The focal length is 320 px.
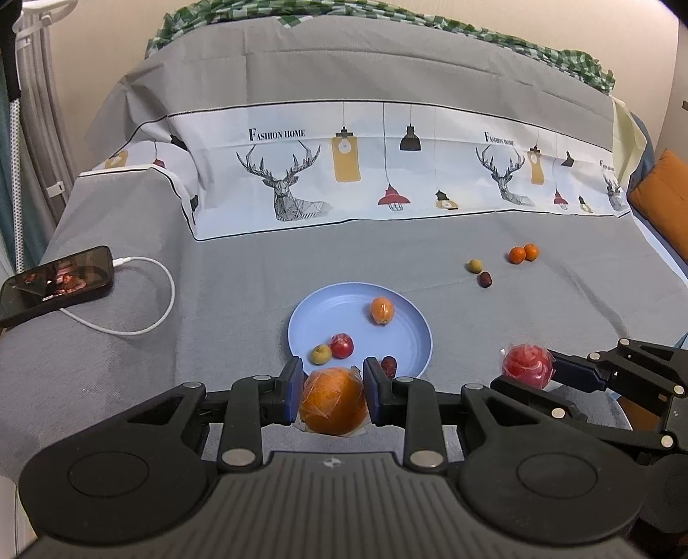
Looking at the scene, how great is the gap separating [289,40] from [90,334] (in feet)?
2.238

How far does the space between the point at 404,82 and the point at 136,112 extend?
0.632 metres

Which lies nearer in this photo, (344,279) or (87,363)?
(87,363)

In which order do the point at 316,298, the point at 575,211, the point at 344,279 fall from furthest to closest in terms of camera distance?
the point at 575,211
the point at 344,279
the point at 316,298

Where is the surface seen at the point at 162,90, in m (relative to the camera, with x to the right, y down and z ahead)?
(-0.369, -0.422, 0.515)

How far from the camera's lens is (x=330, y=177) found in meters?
0.699

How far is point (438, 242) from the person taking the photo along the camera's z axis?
630 millimetres

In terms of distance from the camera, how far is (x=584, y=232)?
718 mm

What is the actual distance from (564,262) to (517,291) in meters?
0.210

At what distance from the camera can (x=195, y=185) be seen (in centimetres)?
59.2

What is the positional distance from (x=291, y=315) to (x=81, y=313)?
29.6 centimetres

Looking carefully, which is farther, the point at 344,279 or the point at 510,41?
the point at 510,41

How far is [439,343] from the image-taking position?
0.451 m

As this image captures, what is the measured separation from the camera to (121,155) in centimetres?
53.6

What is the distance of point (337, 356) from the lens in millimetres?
417

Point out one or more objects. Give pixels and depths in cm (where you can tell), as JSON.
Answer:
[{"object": "small red apple", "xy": [342, 346], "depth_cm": 41.2}, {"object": "small orange fruit", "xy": [382, 310], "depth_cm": 45.7}, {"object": "green fruit", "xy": [474, 265], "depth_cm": 56.6}, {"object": "green-yellow fruit", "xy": [321, 354], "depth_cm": 40.7}, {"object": "phone", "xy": [56, 280]}, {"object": "white cable", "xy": [173, 289]}]

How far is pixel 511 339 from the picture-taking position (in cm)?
45.8

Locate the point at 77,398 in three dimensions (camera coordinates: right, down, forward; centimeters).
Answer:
(-22.2, 9.6, 19.6)
